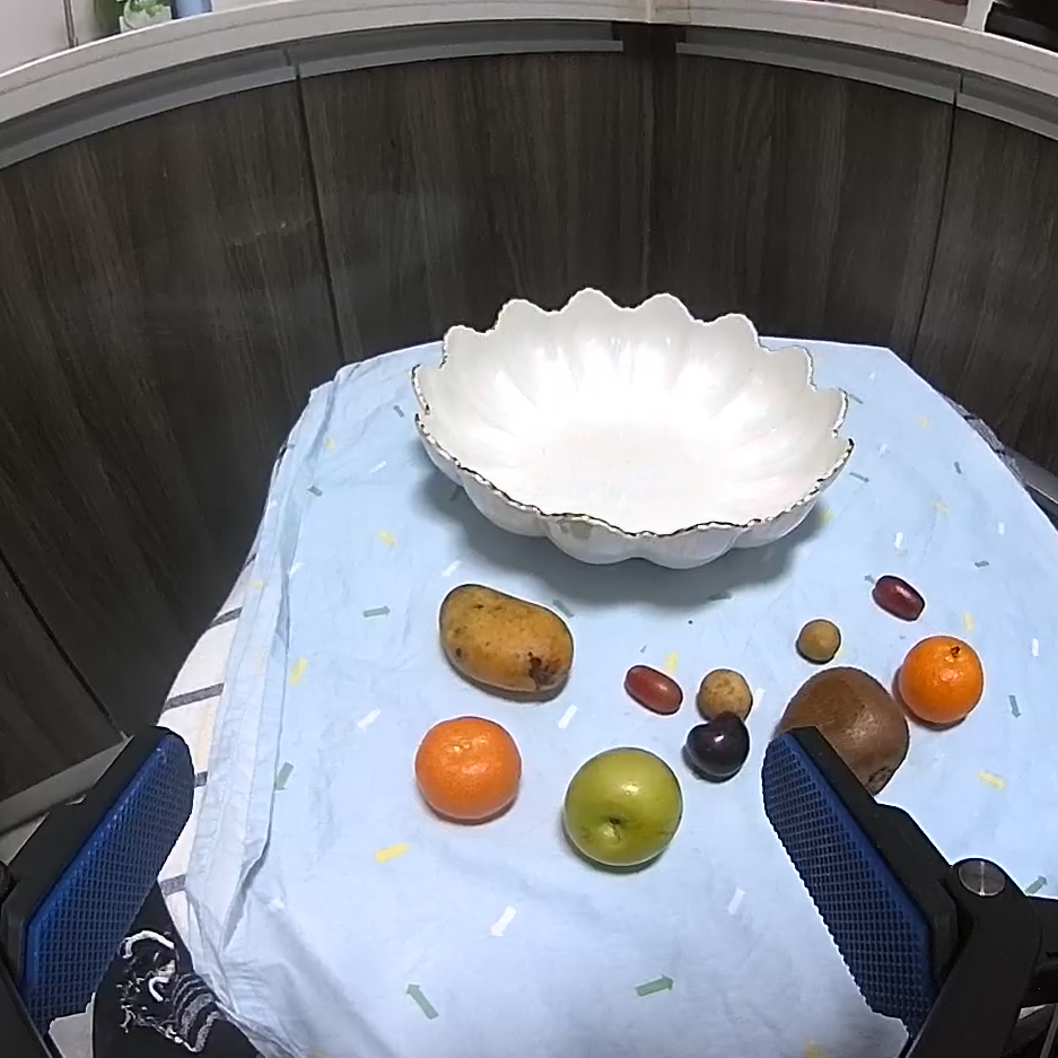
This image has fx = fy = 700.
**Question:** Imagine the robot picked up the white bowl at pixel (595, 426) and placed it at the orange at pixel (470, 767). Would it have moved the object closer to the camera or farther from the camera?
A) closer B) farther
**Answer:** A) closer

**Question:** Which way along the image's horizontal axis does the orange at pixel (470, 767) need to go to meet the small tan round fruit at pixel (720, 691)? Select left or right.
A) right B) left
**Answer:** A) right

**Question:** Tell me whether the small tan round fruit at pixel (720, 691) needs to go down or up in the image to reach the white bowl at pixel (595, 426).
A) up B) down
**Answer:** A) up

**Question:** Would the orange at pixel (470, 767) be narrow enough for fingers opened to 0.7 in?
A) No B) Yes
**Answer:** A) No

